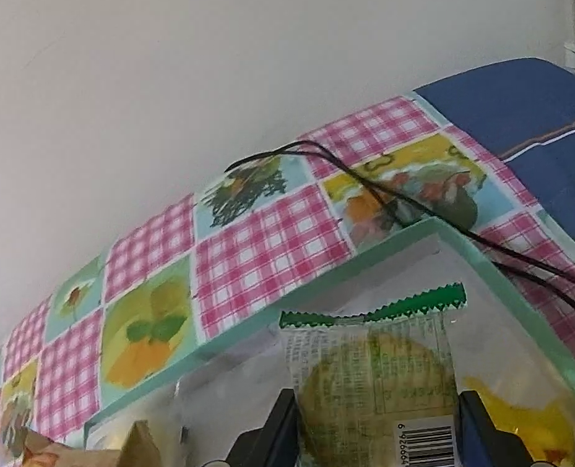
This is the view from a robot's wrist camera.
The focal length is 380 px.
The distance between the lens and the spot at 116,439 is 19 cm.
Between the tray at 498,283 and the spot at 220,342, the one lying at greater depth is the spot at 220,342.
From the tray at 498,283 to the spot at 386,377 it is 11 cm.
